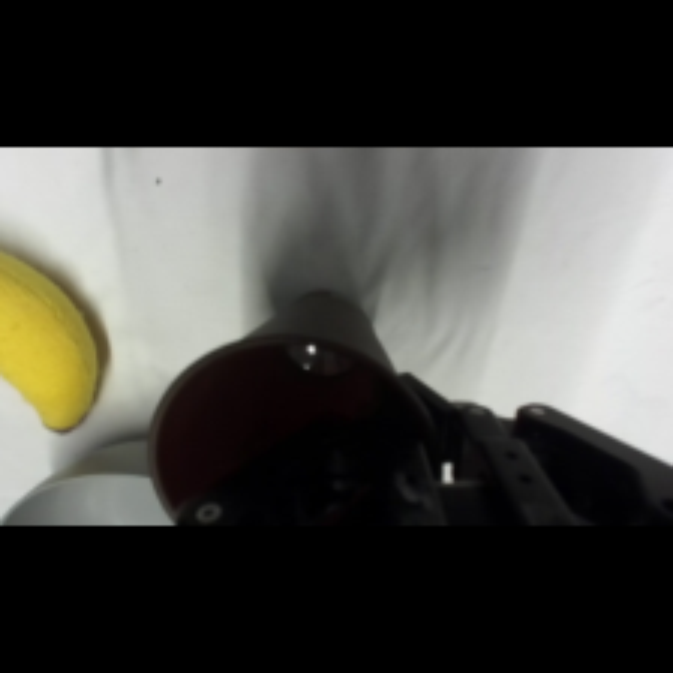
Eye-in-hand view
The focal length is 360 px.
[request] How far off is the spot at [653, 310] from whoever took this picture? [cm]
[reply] 24.1 centimeters.
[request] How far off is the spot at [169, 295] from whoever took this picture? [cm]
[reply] 22.5 centimeters.
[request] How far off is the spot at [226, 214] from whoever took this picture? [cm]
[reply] 20.9 centimeters.
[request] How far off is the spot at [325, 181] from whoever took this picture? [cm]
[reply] 20.4 centimeters.
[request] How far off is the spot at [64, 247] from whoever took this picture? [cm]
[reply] 21.3 centimeters.
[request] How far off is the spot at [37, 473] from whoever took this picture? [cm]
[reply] 27.4 centimeters.
